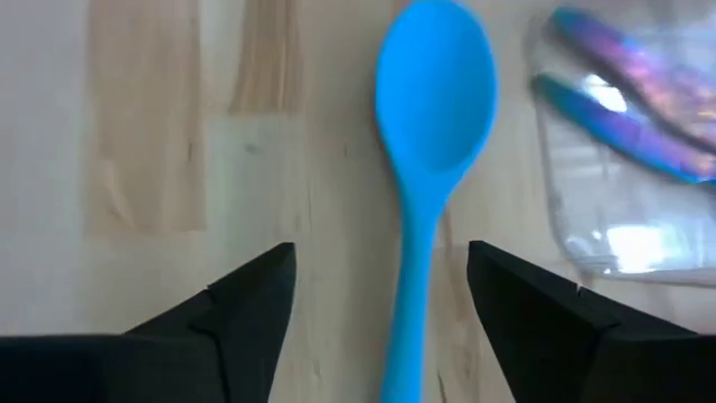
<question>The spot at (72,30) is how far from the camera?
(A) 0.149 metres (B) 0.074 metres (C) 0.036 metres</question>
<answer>(A) 0.149 metres</answer>
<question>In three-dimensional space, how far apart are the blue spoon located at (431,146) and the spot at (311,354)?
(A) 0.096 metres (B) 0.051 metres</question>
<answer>(A) 0.096 metres</answer>
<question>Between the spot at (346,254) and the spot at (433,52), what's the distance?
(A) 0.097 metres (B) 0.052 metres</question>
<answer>(A) 0.097 metres</answer>
